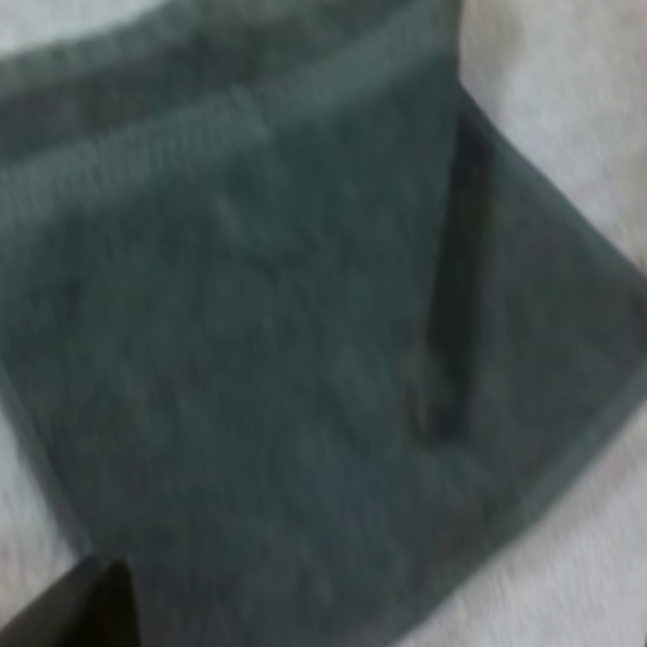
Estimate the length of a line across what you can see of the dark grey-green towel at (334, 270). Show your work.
Actual span ~ 25.8 cm
Opposite edges: (19, 436), (530, 168)
Span in pixels = sqrt((530 - 19)**2 + (436 - 168)**2) = 577 px
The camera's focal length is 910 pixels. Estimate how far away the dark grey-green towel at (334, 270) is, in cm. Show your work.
Distance = focal length * actual span / span in pixels = 910 * 25.8 / 577 = 40.7 cm
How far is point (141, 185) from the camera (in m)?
0.386
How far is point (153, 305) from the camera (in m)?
0.374
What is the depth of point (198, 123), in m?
0.400
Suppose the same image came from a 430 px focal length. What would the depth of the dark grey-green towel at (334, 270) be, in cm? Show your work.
Distance = focal length * actual span / span in pixels = 430 * 25.8 / 577 = 19.2 cm
